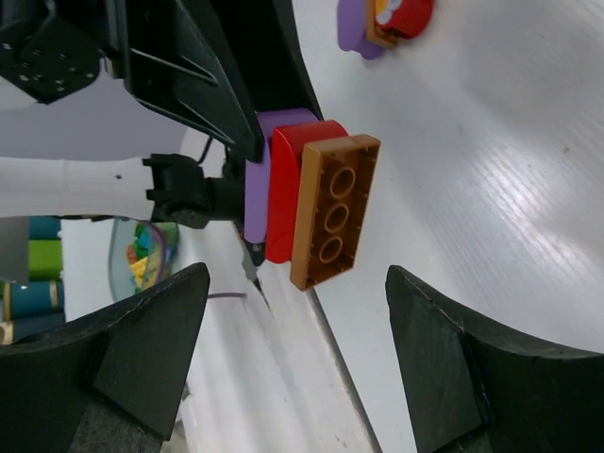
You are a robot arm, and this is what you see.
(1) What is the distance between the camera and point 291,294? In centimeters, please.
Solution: ~47.1 cm
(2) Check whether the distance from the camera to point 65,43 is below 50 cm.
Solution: yes
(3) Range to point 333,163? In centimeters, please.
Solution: ~13.6 cm
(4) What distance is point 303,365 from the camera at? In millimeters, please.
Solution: ~448 mm
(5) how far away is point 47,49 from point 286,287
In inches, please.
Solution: ~13.4 in
